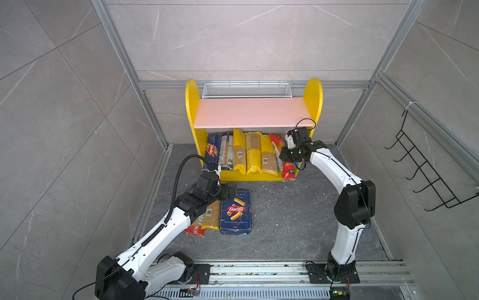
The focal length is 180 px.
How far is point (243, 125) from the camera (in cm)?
73.0
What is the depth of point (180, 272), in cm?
61.9
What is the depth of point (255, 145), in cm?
99.5
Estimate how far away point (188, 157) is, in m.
0.588
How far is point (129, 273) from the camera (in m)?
0.391
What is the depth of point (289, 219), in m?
0.904
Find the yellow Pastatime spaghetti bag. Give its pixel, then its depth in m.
(253, 140), 1.023 m
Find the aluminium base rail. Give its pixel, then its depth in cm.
(226, 276), 76.0 cm
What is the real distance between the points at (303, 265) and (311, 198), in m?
0.336
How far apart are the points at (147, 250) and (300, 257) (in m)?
0.639
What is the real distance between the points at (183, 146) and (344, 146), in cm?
109.2
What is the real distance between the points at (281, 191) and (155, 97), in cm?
86.4
